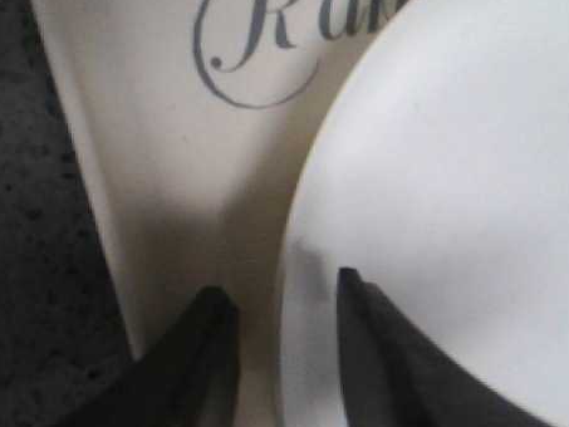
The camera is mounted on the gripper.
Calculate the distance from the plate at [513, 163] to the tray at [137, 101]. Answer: 3.7 inches.
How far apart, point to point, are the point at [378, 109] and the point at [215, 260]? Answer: 1.9 inches.
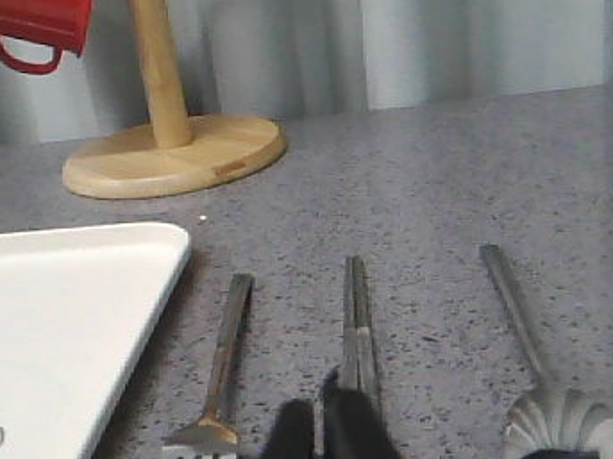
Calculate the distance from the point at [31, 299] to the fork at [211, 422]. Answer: 6.6 inches.
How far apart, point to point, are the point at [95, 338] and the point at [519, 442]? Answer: 7.3 inches.
